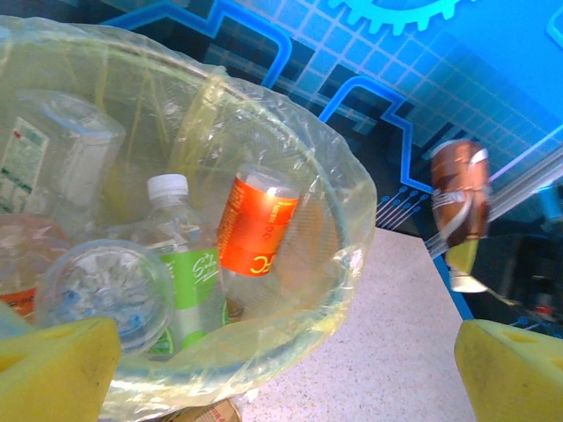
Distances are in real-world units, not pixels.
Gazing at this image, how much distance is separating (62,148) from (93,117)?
3.6cm

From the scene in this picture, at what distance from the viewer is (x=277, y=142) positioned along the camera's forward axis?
1.044 ft

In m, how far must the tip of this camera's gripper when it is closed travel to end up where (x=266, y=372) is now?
0.079

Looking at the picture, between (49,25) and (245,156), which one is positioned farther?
(245,156)

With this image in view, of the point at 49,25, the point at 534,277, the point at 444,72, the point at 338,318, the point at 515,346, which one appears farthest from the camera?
the point at 444,72

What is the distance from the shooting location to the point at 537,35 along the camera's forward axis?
0.517 metres

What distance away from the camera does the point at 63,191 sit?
0.243 meters

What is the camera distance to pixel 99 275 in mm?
176

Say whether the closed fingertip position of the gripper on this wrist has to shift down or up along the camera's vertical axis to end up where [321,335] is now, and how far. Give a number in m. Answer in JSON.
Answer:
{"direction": "down", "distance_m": 0.035}

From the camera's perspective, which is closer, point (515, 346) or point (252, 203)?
point (515, 346)

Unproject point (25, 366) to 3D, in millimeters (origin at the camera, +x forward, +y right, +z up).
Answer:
(65, -49, -30)

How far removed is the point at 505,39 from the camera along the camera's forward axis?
1.681 feet

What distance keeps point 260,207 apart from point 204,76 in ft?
0.422

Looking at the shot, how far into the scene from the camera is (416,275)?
0.804 meters

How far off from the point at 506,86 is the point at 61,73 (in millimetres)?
651

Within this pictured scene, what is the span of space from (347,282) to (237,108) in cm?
18.9

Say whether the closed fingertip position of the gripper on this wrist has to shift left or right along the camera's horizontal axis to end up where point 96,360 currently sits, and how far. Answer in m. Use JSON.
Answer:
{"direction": "left", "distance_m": 0.047}

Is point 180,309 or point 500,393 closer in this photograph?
point 500,393

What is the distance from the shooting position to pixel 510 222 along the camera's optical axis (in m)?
0.812

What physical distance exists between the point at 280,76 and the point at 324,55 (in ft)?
0.225

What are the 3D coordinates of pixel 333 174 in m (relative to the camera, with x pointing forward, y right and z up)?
(0.288, 0.044, 0.030)

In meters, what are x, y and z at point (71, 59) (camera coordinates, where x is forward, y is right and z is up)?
(0.239, -0.148, 0.107)

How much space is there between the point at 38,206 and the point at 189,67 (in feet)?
0.528

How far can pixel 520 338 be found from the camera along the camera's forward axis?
0.253 feet

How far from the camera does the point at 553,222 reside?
0.310m

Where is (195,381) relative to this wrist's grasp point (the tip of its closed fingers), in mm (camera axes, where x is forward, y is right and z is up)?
(47, -36, -36)

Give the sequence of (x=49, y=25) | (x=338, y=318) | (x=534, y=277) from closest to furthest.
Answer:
(x=338, y=318)
(x=49, y=25)
(x=534, y=277)
